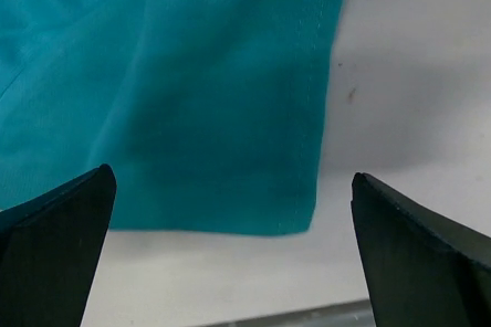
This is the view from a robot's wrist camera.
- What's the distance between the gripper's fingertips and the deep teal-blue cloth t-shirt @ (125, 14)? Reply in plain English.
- roughly 0.067 m
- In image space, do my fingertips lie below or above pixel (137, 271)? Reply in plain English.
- In the photo, the fingertips are above pixel (137, 271).
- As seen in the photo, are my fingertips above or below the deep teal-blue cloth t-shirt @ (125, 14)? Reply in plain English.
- In the photo, the fingertips are below the deep teal-blue cloth t-shirt @ (125, 14).
